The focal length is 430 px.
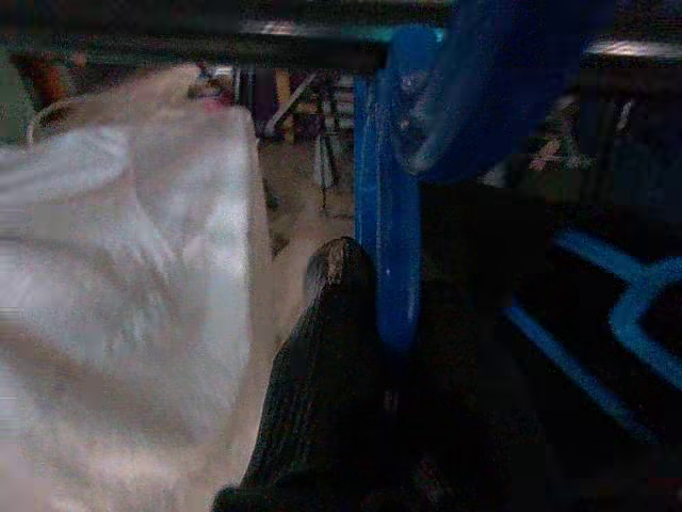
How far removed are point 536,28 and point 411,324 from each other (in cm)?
4.3

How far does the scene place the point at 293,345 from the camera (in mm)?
63

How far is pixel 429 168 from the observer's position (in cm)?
6.4

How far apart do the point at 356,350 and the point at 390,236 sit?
0.058 feet

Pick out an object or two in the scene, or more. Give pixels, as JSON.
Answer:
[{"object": "blue hanger", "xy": [386, 212]}]

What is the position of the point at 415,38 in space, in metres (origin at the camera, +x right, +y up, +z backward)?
(0.012, 0.036, -0.072)

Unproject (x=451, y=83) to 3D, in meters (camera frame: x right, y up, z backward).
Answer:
(0.015, 0.024, -0.060)

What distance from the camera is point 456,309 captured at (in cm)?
6.7

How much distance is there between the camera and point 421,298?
2.72 inches

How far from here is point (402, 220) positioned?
0.214 ft

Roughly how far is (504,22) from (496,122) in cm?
1.2

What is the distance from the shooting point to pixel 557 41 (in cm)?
5.6

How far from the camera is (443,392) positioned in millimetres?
58

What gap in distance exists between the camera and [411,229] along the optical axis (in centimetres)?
6.5
